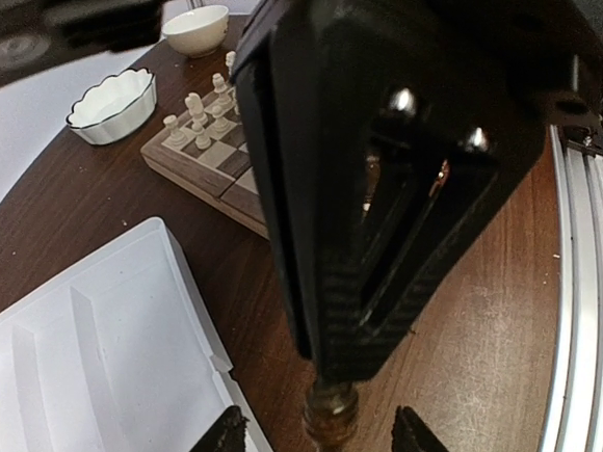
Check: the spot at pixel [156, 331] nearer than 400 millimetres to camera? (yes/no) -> yes
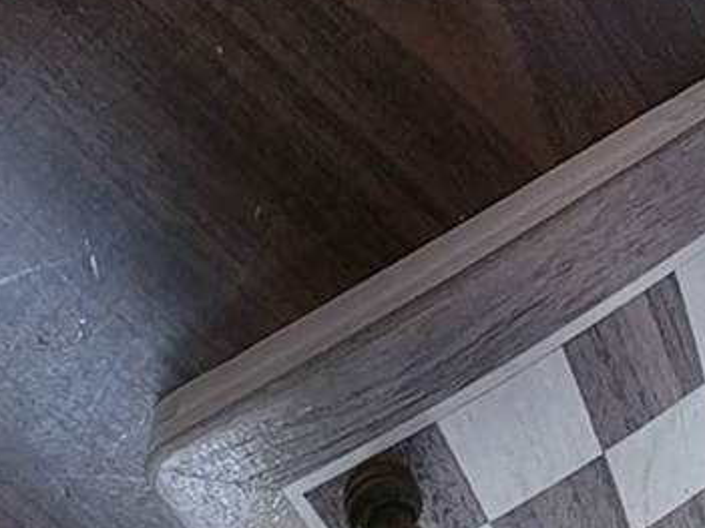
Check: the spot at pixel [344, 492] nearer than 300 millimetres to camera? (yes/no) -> yes
